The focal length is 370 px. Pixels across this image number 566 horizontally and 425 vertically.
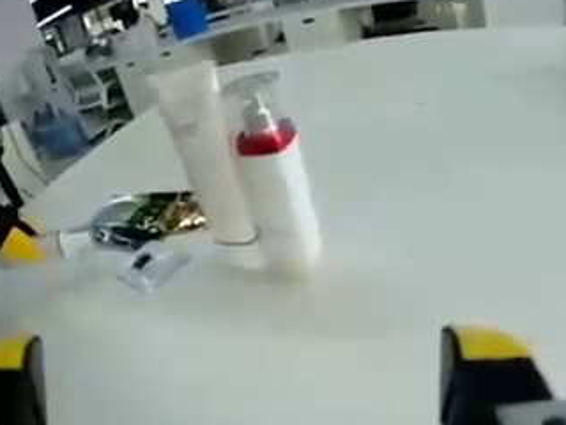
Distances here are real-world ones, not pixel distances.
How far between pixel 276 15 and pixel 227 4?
122.82 inches

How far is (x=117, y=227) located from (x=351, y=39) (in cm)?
247.3

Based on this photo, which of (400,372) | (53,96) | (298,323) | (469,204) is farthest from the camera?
(53,96)

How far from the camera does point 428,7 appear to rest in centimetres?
278.0

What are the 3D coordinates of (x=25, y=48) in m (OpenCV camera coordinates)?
(-3.237, -2.018, 3.511)

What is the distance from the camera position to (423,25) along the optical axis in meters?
2.804

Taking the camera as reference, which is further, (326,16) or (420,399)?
(326,16)

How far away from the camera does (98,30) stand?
4.604 meters

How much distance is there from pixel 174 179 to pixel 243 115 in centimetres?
31.3

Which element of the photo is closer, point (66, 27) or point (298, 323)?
point (298, 323)

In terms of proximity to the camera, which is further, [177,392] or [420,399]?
[177,392]

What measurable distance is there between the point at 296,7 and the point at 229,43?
76.0cm

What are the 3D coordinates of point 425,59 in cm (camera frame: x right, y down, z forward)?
(32.9, -33.2, 73.8)

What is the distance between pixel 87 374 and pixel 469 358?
29.2cm

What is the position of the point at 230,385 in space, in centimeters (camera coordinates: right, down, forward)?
(-3.3, 12.1, 23.7)

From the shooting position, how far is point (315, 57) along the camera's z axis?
0.972m

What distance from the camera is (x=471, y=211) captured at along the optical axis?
1.045 feet

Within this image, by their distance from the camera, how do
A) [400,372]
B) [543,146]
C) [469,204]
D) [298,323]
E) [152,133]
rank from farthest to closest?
[152,133] > [543,146] > [469,204] > [298,323] > [400,372]

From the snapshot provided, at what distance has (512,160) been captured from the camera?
362mm

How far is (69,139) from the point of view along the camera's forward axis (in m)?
3.214

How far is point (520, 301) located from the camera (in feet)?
0.739

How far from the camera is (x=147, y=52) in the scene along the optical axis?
106.42 inches

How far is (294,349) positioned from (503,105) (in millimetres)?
466
